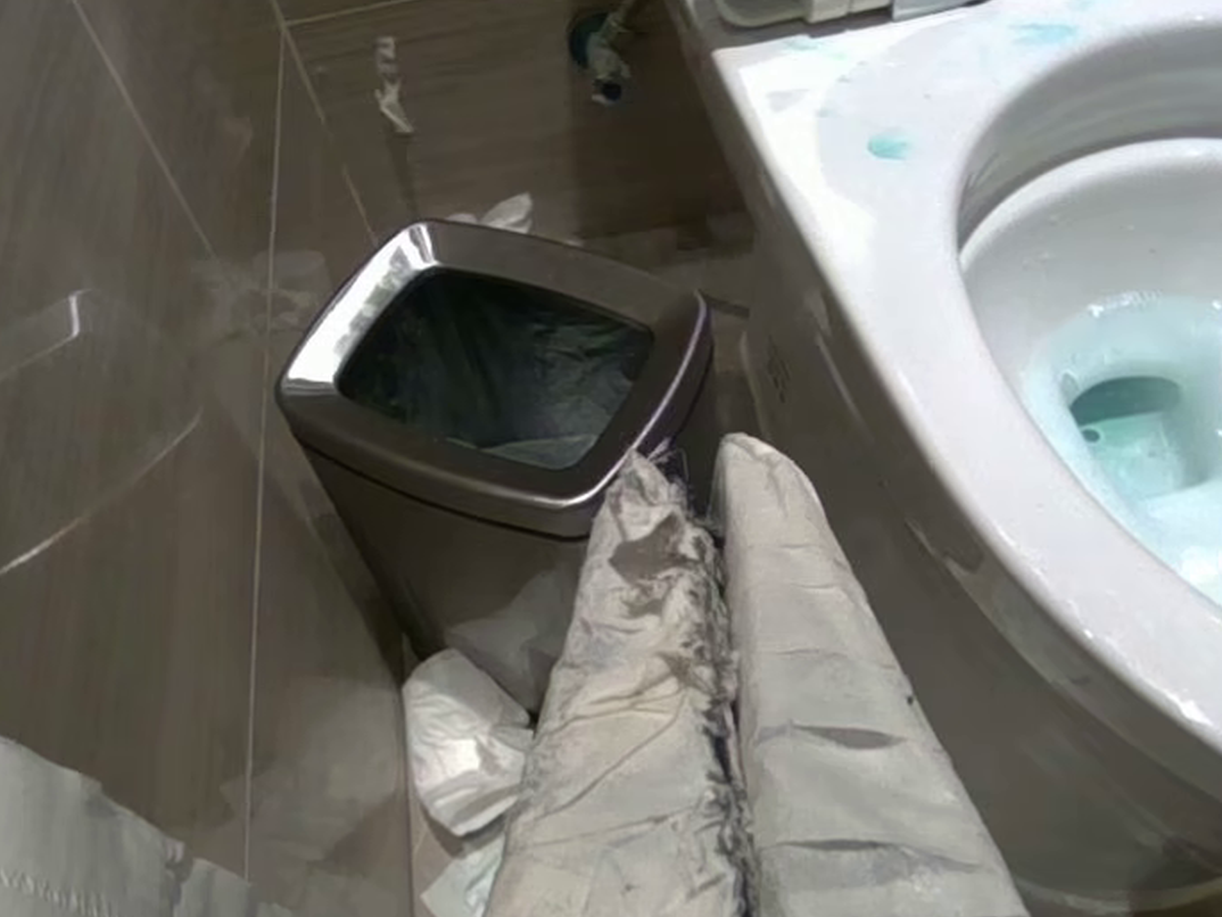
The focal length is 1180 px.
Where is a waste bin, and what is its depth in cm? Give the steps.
Position in the image: (498, 364)
Edges: (378, 580), (610, 261)
Span in pixels = √((610 − 378)² + (580 − 261)²) = 394 px
True span ≈ 23.7 cm
Distance = focal length × true span ÷ span in pixels = 1180 × 23.7 ÷ 394 = 71.0 cm
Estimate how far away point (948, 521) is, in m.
0.433
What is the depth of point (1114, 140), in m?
0.565
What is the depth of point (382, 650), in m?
0.798
